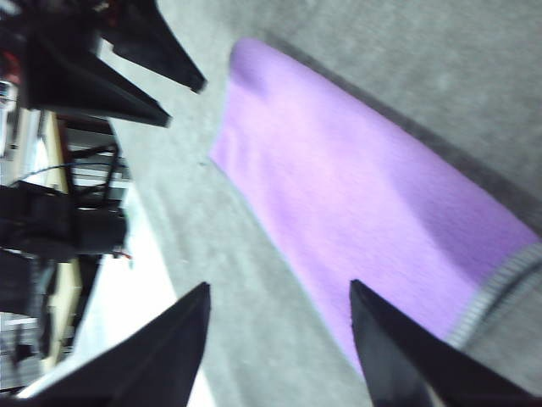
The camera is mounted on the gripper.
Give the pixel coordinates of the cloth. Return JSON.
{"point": [364, 195]}
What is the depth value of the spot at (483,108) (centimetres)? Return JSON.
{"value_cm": 16.4}
